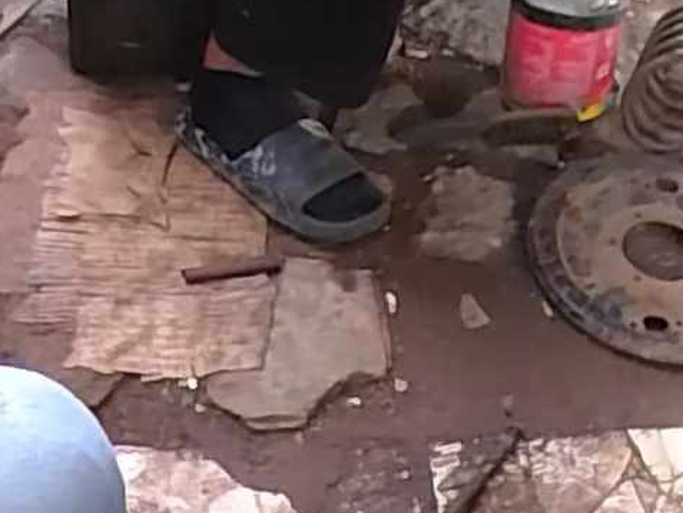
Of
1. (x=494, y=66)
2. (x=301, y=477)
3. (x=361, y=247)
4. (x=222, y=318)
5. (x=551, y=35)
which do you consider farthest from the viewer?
(x=494, y=66)

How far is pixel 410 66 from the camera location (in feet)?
4.600

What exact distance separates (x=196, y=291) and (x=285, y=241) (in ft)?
0.419

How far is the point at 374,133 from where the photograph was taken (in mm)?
1244

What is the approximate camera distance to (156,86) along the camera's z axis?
123.5 centimetres

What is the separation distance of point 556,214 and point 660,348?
0.199 meters

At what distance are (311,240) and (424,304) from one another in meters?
0.148

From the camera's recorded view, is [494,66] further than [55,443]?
Yes

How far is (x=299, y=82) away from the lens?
3.373 ft

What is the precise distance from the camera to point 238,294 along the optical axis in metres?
1.016

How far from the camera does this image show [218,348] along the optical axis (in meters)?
0.967

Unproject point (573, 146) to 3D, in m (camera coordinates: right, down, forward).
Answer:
(0.296, -0.140, 1.220)

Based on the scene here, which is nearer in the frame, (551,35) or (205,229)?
(205,229)

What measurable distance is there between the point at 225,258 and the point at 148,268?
0.276 ft

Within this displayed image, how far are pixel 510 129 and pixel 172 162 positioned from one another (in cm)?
41.8

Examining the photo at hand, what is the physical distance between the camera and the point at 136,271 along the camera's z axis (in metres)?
1.027

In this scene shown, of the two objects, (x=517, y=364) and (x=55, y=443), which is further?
(x=517, y=364)

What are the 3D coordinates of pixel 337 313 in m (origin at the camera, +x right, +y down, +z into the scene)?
(-0.004, 0.059, 1.019)

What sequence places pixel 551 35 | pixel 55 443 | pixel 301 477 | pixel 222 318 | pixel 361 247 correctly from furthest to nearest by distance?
1. pixel 551 35
2. pixel 361 247
3. pixel 222 318
4. pixel 301 477
5. pixel 55 443

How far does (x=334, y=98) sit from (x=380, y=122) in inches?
8.68

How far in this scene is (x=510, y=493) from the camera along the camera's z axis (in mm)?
893

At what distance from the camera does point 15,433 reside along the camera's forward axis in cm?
36.9

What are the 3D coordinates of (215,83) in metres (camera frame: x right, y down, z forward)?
(-0.152, -0.210, 1.196)
